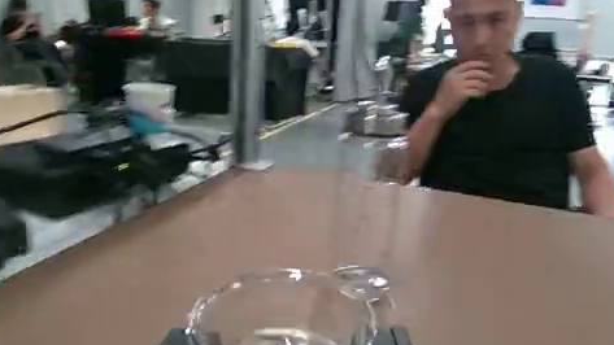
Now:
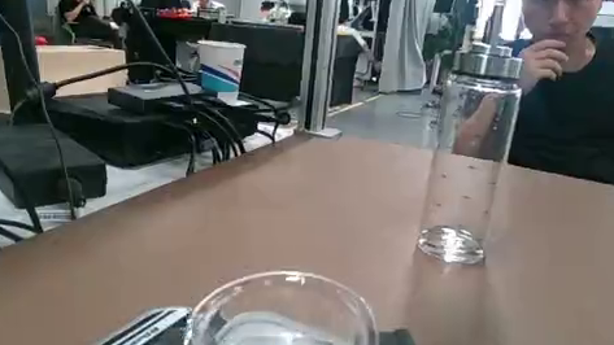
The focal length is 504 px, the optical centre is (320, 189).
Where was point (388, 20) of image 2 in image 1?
[339, 30]
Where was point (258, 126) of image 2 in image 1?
[190, 164]
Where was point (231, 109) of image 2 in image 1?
[160, 152]
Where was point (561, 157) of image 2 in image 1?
[492, 170]
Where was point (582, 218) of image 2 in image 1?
[486, 244]
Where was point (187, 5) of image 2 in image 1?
[135, 22]
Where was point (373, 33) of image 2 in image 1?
[325, 42]
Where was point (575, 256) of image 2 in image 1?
[470, 286]
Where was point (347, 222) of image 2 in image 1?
[261, 266]
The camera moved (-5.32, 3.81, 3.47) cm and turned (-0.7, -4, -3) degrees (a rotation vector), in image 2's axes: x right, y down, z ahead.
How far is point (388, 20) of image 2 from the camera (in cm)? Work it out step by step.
Match in image 1: (339, 30)
Lens distortion: small
Without the rotation = (339, 30) rotated by (0.7, 4, 3) degrees = (383, 24)
Disparity in x = 383 - 388 = -5 px, too small to triangulate
Estimated depth ~ 617.4 cm
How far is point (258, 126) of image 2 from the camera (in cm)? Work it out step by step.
Match in image 1: (190, 164)
Lens distortion: small
Without the rotation = (190, 164) rotated by (0.7, 4, 3) degrees = (228, 152)
Disparity in x = 228 - 258 = -30 px
Pixels from centre = 228 - 320 = -92 px
Depth = (focal length * move right - pixels from centre * move ahead) / disparity = (504 * (-5.32) - (-92) * 3.47) / (-30) = (-2681.28 - (-319.24)) / (-30) = -2362.04 / (-30) = 78.7 cm
